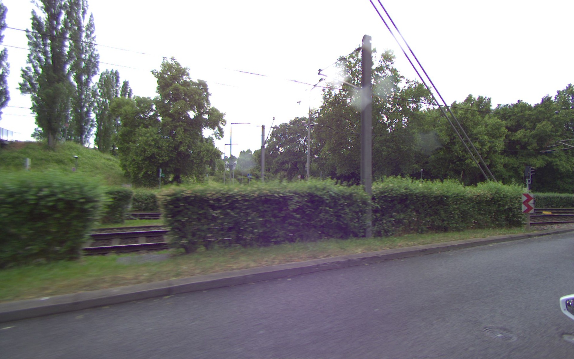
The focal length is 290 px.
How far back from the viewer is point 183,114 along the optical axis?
3536 centimetres

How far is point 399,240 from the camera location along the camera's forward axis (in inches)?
266

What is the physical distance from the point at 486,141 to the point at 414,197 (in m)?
31.9

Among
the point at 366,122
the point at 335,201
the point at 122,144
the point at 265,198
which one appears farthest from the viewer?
the point at 122,144

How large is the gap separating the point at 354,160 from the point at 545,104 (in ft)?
85.5

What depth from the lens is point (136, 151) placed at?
103ft

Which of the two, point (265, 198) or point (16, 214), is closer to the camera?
point (16, 214)

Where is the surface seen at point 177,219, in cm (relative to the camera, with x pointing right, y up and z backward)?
(-228, -73, -599)

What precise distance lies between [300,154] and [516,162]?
32.9 meters

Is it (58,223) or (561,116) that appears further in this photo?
(561,116)

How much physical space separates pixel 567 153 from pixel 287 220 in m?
48.7

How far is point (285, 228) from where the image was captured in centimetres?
680

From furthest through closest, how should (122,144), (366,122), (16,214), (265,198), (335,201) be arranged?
1. (122,144)
2. (366,122)
3. (335,201)
4. (265,198)
5. (16,214)

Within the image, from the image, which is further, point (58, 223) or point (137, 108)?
point (137, 108)

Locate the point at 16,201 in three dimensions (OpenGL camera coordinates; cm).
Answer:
(-422, -29, -455)

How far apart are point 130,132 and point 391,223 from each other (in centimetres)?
3348

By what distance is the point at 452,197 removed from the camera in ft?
30.4

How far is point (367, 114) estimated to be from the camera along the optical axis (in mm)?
7988

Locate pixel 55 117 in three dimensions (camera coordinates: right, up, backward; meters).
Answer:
(-27.81, 7.32, -34.98)

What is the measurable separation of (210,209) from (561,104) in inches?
2084

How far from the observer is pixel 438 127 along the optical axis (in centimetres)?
3364

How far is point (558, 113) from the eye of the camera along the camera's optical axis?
3676cm

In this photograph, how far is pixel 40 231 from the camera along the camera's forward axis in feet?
16.2
